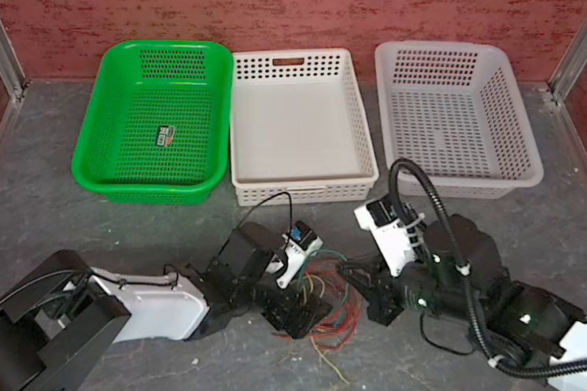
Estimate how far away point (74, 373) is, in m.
0.482
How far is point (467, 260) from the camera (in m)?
0.565
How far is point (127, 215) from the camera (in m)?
1.030
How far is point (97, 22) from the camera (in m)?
1.164
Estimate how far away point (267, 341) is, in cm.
88.8
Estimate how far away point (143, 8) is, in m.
1.129
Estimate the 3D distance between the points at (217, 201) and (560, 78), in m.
0.804
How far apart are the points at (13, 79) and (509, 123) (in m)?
1.035
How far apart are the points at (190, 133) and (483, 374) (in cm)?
67.0
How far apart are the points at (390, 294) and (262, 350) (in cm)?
28.5
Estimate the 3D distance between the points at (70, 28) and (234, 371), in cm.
75.1
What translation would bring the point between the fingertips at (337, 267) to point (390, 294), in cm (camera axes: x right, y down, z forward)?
5.2, 1.3, -8.9
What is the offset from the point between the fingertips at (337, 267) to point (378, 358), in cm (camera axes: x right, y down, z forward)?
7.6, 16.3, 10.2
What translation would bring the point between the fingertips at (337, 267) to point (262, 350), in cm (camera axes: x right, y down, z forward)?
-10.2, 15.3, 10.7
